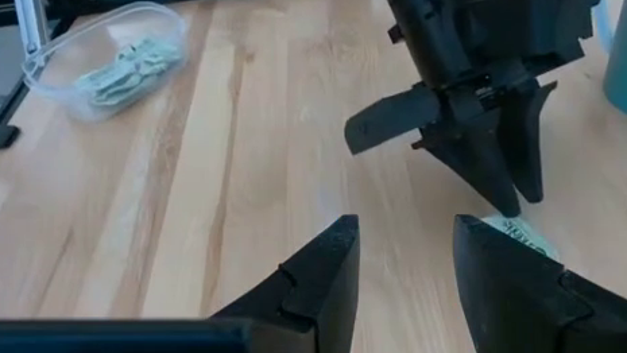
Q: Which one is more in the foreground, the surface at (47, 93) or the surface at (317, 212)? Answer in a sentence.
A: In the depth comparison of the surface at (47, 93) and the surface at (317, 212), the closer one is the surface at (317, 212).
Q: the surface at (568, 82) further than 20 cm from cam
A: yes
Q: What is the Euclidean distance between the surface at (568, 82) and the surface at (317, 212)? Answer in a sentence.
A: The surface at (568, 82) and the surface at (317, 212) sit about 25.3 cm from each other.
